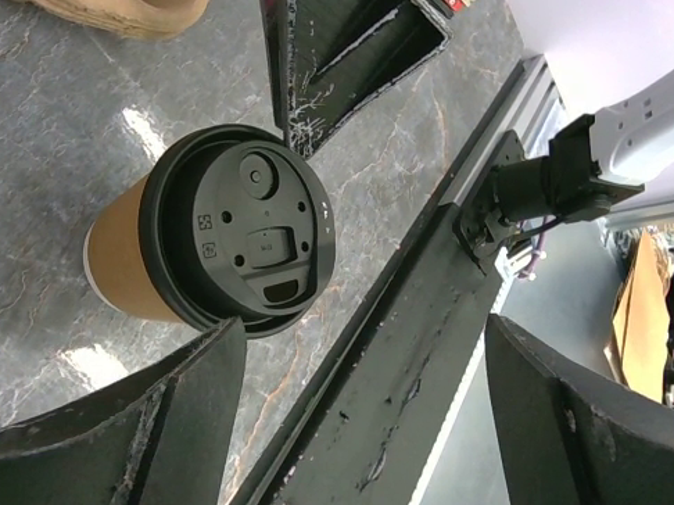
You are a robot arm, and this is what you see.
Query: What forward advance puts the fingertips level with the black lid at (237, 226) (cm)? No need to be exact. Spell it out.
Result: six centimetres
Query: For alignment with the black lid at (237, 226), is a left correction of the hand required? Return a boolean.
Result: true
